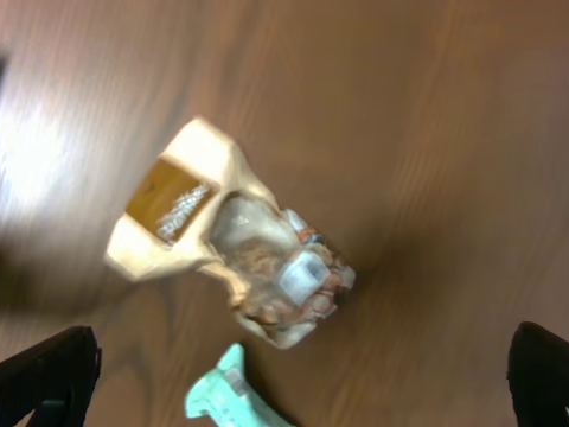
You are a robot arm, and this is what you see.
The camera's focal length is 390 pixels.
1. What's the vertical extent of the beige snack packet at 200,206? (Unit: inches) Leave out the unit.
2.1
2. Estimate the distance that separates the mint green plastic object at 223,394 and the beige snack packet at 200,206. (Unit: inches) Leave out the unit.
6.8
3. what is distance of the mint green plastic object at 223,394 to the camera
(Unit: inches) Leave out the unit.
13.8
